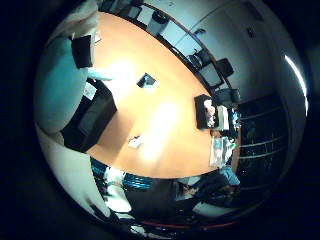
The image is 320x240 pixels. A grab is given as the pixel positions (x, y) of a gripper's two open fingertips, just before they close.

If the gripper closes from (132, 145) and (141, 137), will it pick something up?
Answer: No

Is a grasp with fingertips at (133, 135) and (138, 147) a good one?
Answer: Yes

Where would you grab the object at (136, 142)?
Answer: [[134, 135], [139, 146]]

